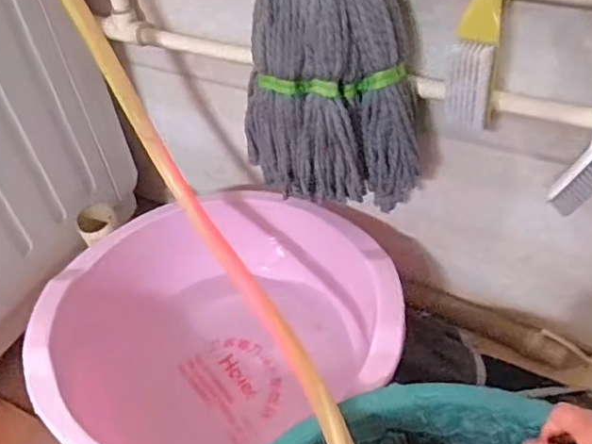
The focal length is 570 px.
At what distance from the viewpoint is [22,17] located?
24.53 inches

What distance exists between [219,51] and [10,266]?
359mm

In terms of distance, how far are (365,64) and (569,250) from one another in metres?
0.355

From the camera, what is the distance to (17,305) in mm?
724

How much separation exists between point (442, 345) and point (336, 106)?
389 mm

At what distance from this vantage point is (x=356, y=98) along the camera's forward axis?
54.1cm

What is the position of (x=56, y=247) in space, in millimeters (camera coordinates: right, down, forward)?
(-310, 33, 754)

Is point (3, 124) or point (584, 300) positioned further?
point (584, 300)

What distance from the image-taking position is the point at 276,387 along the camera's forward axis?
28.68 inches

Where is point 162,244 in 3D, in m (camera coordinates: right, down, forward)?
(-0.176, 0.030, 0.767)

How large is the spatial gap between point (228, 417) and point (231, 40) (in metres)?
0.453

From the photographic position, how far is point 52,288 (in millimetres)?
663

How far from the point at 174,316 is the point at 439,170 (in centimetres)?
39.1

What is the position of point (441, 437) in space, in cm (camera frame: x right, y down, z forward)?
(12.8, 18.9, 50.0)

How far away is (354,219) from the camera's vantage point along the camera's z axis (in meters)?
0.764

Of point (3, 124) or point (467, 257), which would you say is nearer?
point (3, 124)

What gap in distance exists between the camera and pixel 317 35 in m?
0.477

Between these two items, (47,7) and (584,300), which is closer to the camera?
(47,7)

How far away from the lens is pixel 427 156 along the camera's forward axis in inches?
26.09

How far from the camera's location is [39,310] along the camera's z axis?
635mm

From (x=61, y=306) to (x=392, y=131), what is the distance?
1.331 ft

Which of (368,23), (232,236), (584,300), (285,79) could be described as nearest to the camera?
(368,23)

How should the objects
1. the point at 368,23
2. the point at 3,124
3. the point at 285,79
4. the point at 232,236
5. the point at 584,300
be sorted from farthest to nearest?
the point at 232,236
the point at 584,300
the point at 3,124
the point at 285,79
the point at 368,23
